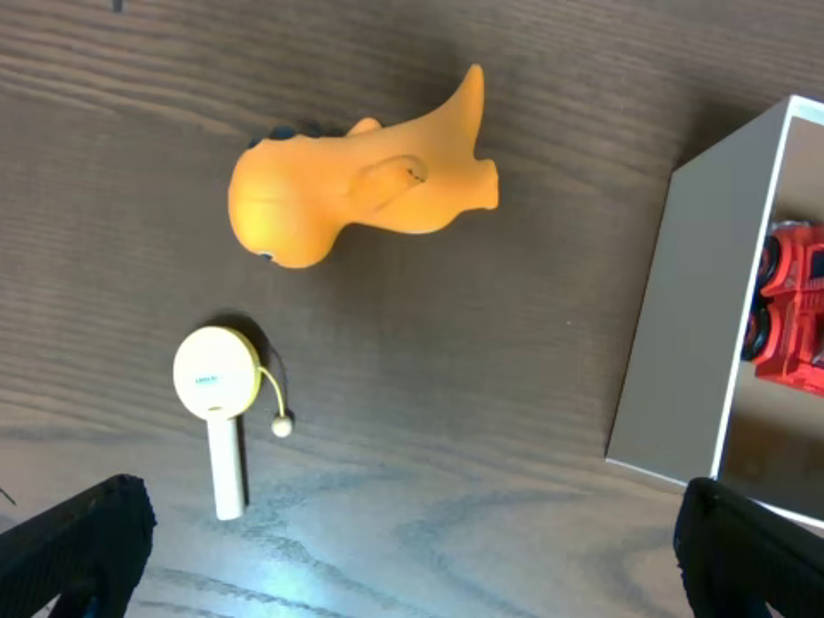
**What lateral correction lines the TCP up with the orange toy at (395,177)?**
Approximately 0.5 centimeters left.

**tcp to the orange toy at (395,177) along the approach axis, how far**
18.8 centimeters.

